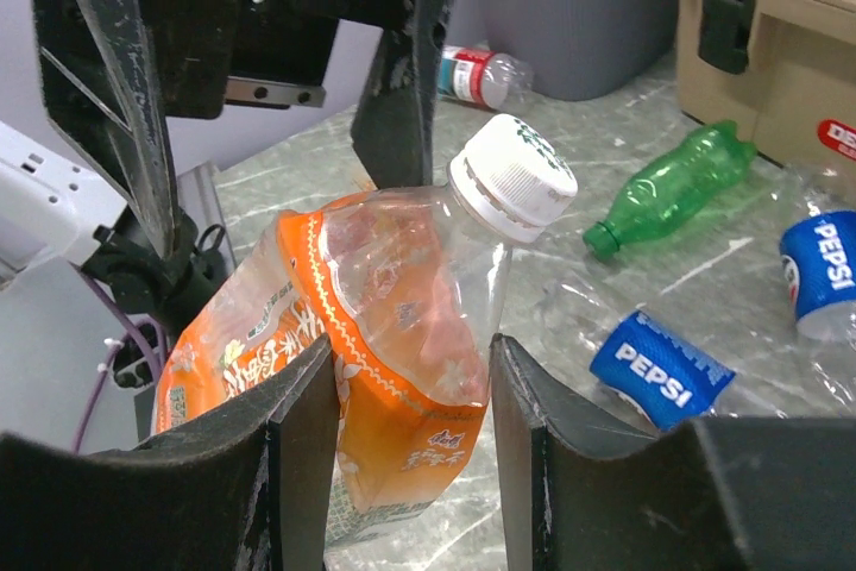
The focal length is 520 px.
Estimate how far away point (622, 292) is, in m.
0.443
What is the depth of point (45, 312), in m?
0.615
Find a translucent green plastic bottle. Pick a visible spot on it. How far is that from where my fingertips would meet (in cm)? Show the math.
Where the fingertips would meet: at (422, 348), depth ≈ 14.9 cm
Translucent green plastic bottle: at (668, 190), depth ≈ 43.3 cm
Ahead = object depth − fingertip depth = 43.3 − 14.9 = 28.4 cm
Right of the fingertips ≈ 19.7 cm
Down from the fingertips ≈ -9.6 cm
Straight-line distance = √(ahead² + right² + down²) = √(28.4² + 19.7² + (-9.6)²) = 35.9 cm
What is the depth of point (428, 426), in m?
0.130
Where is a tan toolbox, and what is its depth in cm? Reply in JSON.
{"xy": [805, 68], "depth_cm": 39.7}
